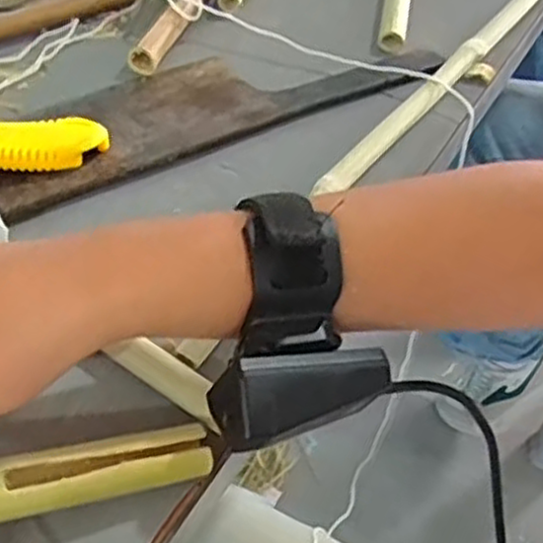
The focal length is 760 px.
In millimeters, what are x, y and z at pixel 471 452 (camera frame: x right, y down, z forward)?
(326, 296, 1241)

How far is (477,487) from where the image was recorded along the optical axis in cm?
121.0

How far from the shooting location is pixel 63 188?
16.80 inches

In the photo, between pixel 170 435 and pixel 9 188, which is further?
pixel 9 188

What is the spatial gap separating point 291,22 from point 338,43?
4.6 cm

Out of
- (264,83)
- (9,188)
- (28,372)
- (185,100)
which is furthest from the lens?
(264,83)

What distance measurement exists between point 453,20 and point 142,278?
394 mm

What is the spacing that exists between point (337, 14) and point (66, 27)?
0.20 m

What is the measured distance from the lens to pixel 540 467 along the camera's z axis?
4.013 ft

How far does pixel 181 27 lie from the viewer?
54.0cm

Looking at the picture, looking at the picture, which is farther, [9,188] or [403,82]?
[403,82]

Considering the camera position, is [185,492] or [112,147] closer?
[185,492]

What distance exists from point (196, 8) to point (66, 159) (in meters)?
0.18

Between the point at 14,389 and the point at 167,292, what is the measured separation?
0.06 meters

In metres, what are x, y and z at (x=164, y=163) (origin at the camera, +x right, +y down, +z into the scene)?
(-0.063, -0.063, 0.444)

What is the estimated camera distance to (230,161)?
453mm

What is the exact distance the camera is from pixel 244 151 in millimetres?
458

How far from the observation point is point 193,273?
273mm

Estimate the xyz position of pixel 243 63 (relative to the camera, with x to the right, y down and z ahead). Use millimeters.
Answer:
(-20, -149, 544)

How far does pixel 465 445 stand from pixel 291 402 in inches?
40.70

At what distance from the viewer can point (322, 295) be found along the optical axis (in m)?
0.30

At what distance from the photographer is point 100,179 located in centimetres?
43.4

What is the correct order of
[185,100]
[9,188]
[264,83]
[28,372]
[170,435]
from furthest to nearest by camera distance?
[264,83] > [185,100] > [9,188] > [170,435] > [28,372]
